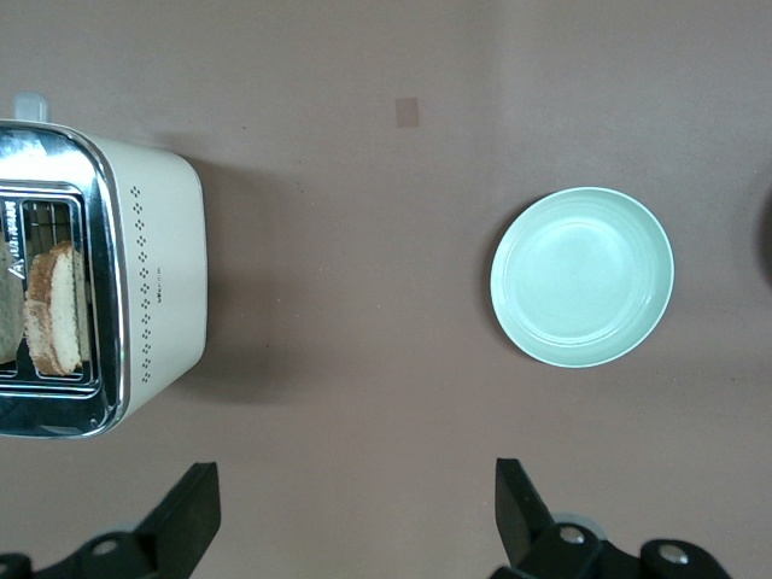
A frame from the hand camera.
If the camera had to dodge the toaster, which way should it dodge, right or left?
Right.
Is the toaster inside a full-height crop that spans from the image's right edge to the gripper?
No.
